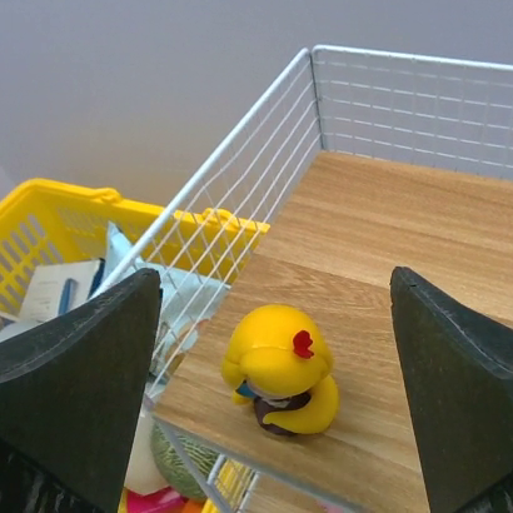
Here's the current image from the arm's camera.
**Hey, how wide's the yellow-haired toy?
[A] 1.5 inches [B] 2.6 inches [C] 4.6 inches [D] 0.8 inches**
A

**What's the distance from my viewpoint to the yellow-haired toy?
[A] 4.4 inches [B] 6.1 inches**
B

